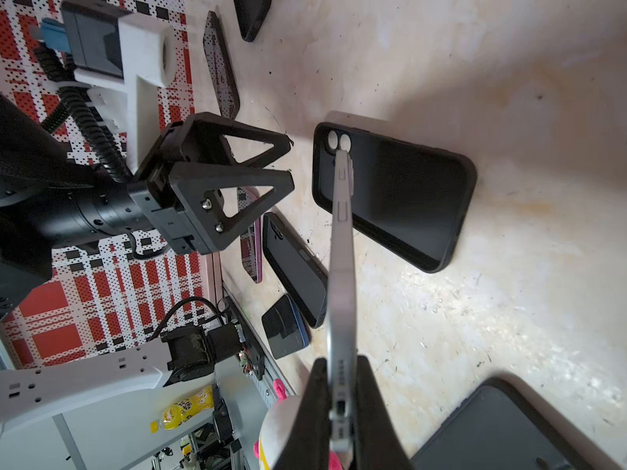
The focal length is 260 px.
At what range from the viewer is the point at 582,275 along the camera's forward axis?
0.359ft

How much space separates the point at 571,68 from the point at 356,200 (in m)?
0.15

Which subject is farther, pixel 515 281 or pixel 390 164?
pixel 390 164

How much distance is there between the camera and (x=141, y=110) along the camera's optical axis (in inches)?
7.07

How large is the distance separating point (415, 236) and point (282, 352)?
1.027 ft

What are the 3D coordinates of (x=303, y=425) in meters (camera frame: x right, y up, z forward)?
(-0.002, -0.043, 0.066)

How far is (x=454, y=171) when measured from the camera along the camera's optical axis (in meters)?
0.15

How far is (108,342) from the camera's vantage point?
30.42 inches

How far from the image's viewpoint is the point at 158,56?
161mm

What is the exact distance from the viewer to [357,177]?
21.8 cm

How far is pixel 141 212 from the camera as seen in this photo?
0.22 meters

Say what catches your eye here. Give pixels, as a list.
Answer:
- slim phone (342, 264)

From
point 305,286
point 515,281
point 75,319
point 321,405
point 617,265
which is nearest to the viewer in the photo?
point 321,405

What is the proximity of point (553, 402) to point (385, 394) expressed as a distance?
0.458 feet

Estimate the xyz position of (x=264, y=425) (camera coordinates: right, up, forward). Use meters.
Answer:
(-0.059, -0.223, 0.343)

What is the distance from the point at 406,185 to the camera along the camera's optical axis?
17.9 centimetres

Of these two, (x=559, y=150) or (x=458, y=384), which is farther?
(x=458, y=384)

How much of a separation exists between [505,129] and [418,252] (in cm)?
8.8
